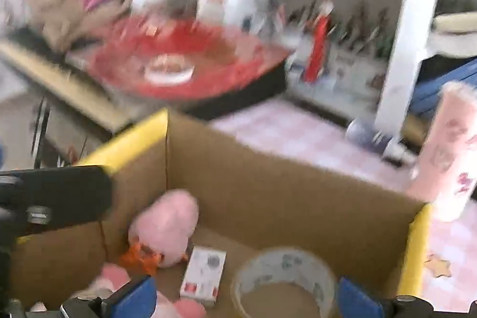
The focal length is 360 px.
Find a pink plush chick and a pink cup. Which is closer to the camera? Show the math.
Pink plush chick: pixel (166, 228), depth ≈ 29.7 cm
Pink cup: pixel (459, 153), depth ≈ 36.1 cm
Compare the depths: 29.7 < 36.1
Answer: pink plush chick
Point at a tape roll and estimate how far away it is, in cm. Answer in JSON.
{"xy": [284, 290], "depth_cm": 31.6}
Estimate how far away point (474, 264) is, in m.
0.362
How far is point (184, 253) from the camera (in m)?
0.313
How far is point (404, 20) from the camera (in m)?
0.434
